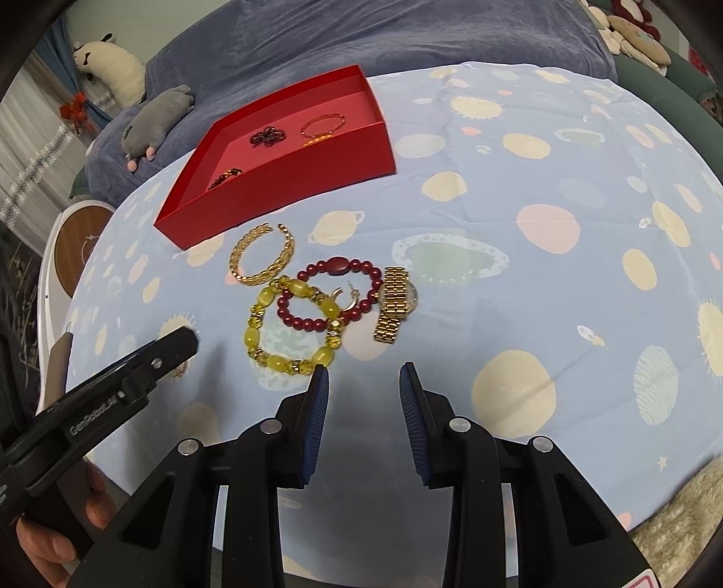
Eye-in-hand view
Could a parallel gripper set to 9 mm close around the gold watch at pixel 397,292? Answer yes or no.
No
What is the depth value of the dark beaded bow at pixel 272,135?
309 mm.
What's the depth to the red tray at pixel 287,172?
I'd say 200 mm.
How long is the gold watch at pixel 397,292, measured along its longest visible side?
Around 45 mm long.
